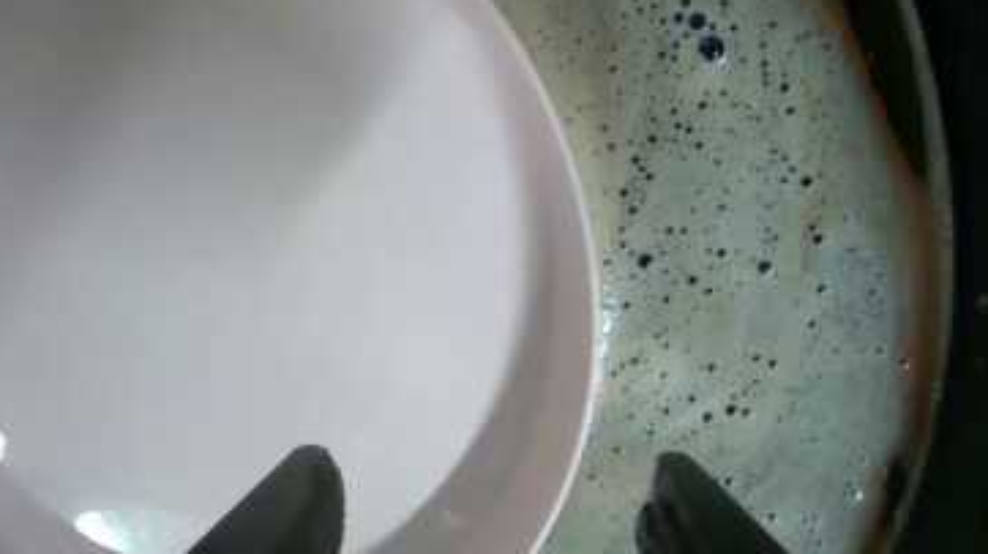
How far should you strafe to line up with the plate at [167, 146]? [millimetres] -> Left by 68 mm.
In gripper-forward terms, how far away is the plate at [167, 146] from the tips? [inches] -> About 3.9 in.
